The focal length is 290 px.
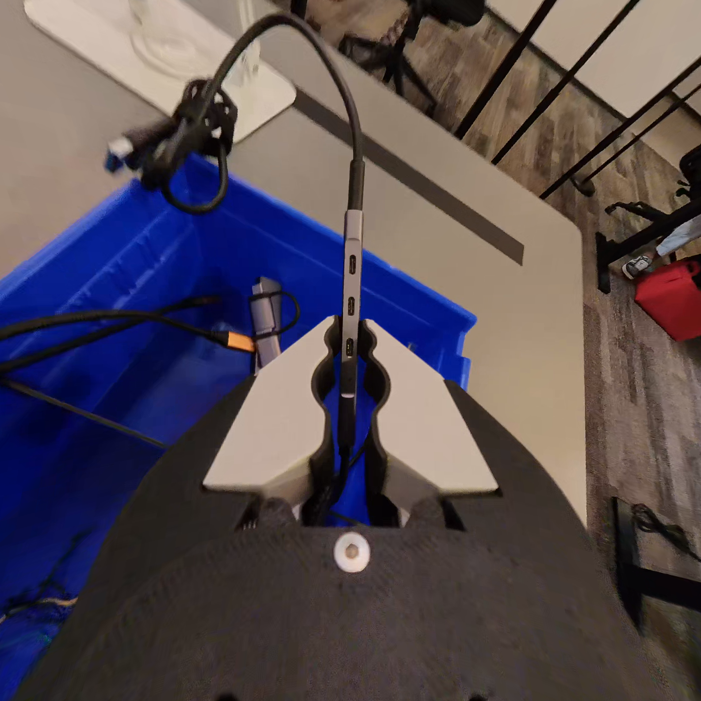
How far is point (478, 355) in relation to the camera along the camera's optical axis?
0.333m

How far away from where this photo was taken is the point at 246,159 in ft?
1.036

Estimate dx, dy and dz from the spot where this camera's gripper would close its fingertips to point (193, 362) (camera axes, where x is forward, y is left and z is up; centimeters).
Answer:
(7.0, 12.0, -2.4)

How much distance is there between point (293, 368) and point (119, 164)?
0.142 meters

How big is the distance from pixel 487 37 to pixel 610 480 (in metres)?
3.871

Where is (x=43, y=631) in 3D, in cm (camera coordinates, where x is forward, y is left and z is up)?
(15.0, 15.6, -14.3)

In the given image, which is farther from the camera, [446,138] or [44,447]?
[446,138]

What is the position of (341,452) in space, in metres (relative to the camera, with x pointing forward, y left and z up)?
(0.133, 0.004, -0.046)

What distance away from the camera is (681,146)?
3498mm

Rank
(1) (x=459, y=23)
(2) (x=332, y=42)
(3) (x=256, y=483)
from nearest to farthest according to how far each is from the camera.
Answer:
(3) (x=256, y=483), (1) (x=459, y=23), (2) (x=332, y=42)

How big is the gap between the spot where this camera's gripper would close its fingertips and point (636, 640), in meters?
0.130

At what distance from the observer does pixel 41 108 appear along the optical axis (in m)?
0.255

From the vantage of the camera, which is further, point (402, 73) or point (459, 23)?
point (402, 73)

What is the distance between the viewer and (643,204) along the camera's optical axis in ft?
7.800

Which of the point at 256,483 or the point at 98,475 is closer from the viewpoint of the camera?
the point at 256,483

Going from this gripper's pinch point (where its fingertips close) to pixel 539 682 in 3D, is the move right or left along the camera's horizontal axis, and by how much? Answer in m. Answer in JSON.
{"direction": "right", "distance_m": 0.024}

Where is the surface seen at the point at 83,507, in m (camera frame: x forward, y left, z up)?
(0.172, 0.156, -0.092)

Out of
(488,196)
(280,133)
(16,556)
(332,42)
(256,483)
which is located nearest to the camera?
(256,483)

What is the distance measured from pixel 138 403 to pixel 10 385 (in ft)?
0.254

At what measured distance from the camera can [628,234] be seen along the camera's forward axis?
2.315m

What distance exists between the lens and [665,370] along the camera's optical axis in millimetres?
1793

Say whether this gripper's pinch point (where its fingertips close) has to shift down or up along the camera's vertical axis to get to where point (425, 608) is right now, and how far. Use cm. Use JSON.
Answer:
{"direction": "down", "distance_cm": 5.3}

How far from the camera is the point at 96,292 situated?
152mm

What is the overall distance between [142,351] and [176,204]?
11.4 centimetres

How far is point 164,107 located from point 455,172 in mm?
386

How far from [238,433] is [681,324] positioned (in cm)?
280.6

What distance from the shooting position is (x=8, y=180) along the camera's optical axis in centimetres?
22.4
